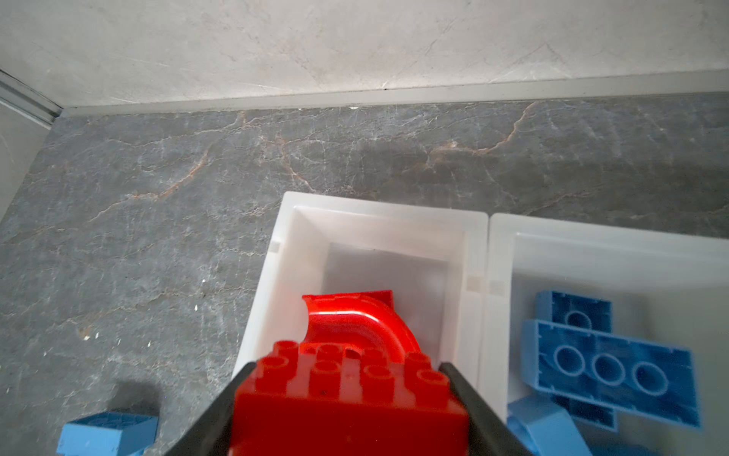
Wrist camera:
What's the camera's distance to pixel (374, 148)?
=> Estimated at 25.0 cm.
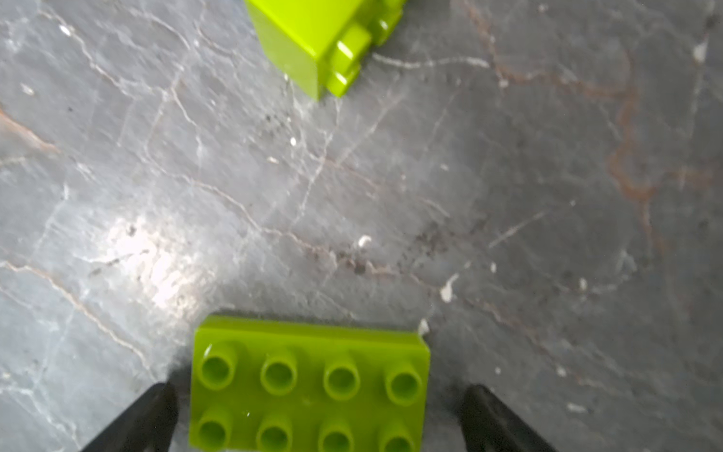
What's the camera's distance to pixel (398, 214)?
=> Estimated at 9.5 cm.
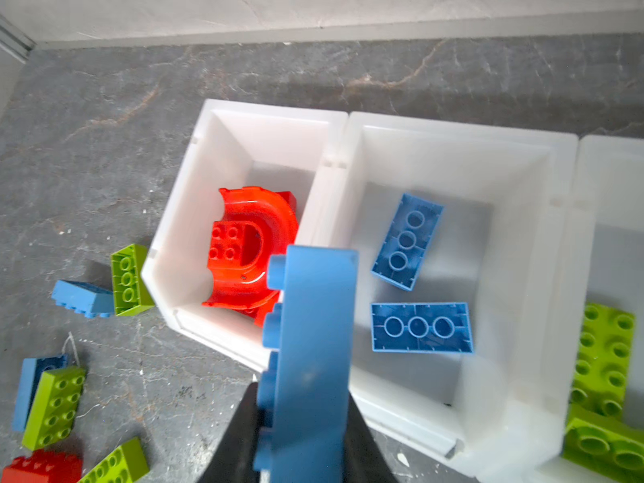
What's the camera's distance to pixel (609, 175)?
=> Estimated at 14.6 cm.
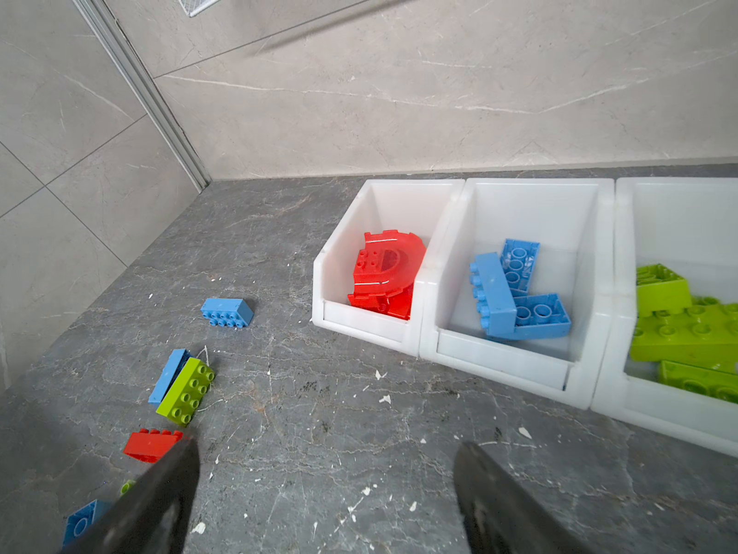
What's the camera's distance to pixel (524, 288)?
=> Estimated at 31.9 cm.
